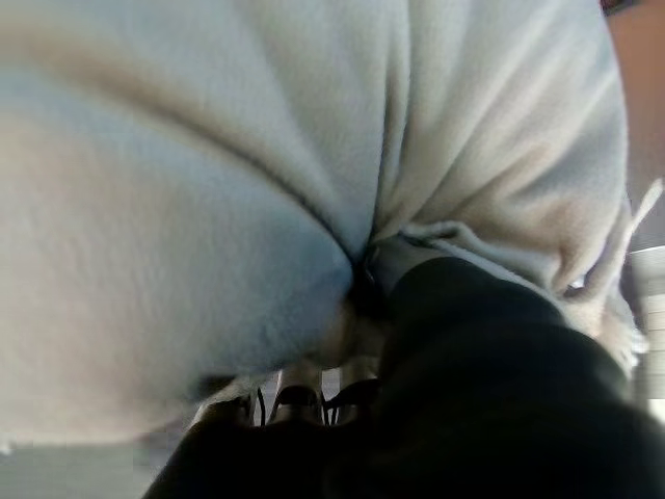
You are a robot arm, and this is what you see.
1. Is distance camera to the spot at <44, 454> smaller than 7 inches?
no
